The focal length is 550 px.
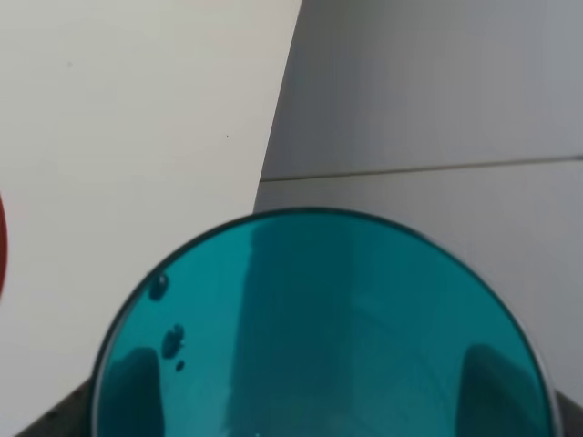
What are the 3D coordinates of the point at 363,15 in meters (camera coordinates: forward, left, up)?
(0.554, -0.070, 0.202)

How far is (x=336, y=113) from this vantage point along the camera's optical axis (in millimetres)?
535

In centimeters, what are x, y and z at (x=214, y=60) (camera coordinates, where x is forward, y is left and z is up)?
(35.1, 5.0, 10.0)

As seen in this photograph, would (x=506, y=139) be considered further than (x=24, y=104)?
Yes

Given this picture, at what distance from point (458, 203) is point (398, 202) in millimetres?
51

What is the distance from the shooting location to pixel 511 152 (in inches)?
17.26

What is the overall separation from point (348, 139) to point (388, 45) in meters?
0.099

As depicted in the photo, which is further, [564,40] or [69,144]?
[564,40]

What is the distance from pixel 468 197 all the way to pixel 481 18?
0.541ft

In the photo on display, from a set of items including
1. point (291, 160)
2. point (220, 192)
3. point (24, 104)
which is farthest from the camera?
point (291, 160)

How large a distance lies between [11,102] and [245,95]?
17.0cm

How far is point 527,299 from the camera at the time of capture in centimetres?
40.2

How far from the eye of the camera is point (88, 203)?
26.8 centimetres

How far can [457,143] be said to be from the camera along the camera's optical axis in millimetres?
464

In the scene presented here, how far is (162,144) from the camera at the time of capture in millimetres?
310

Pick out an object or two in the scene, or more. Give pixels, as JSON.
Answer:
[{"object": "teal cup", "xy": [318, 337]}]

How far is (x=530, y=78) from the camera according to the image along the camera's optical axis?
0.449 metres

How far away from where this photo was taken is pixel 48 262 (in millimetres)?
252
